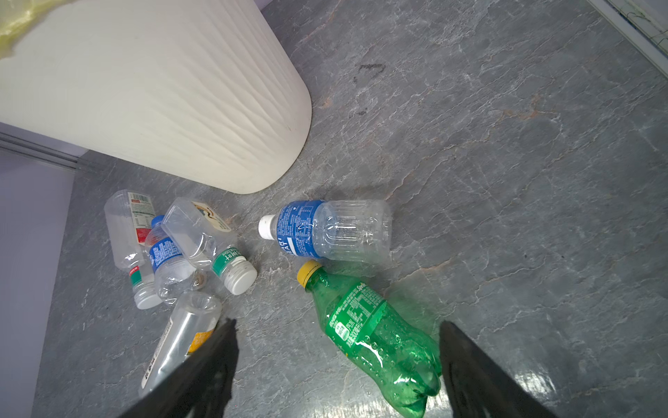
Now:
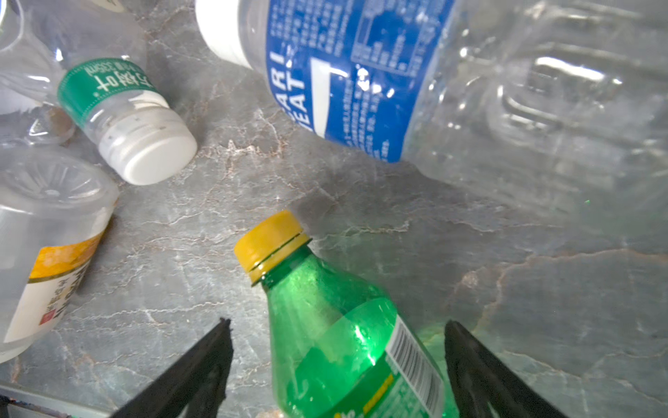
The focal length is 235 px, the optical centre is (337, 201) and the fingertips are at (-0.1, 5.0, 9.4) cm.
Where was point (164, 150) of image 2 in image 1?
[245, 278]
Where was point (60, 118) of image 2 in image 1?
[200, 277]
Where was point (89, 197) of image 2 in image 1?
[212, 309]
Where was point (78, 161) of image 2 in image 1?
[206, 295]
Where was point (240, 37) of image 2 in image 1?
[270, 231]
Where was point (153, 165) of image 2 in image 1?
[241, 285]
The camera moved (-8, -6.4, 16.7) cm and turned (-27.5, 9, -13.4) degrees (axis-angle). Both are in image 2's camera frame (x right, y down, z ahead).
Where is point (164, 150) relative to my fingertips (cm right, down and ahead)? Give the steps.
In image 1: (245, 278)
Lens distortion: small
With the camera's turn undone = (245, 278) rotated by (27.5, -9, 13.4) degrees = (198, 135)
Parallax in x = 198 - 164 = 34 px
Pixels from centre = 198 - 337 = -139 px
Depth = (focal length × move right - pixels from centre × move ahead) / parallax = (235 × (-8) - (-139) × 16.7) / 34 = (-1880 - (-2321.3)) / 34 = 441.3 / 34 = 13.0 cm
Right of the camera ≈ -9.6 cm
Down from the camera ≈ -2.6 cm
From the fingertips = (right, down, depth) - fingertips = (-9.6, -2.6, 13.0) - (-0.1, 5.0, 9.4) = (-9.5, -7.6, 3.6) cm
Between the fingers? no
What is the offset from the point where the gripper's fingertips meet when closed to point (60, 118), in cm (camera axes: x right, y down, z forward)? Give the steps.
In image 1: (200, 277)
Lens distortion: small
With the camera's turn undone = (200, 277) rotated by (27.5, -9, 13.4) degrees = (144, 122)
Parallax in x = 144 - 60 = 84 px
Pixels from centre = 144 - 337 = -193 px
Depth = (focal length × move right - pixels from centre × move ahead) / parallax = (235 × (-8) - (-193) × 16.7) / 84 = (-1880 - (-3223.1)) / 84 = 1343.1 / 84 = 16.0 cm
Right of the camera ≈ -19.0 cm
Down from the camera ≈ -5.3 cm
From the fingertips = (right, down, depth) - fingertips = (-19.0, -5.3, 16.0) - (-0.1, 5.0, 9.4) = (-18.9, -10.3, 6.6) cm
Between the fingers? no
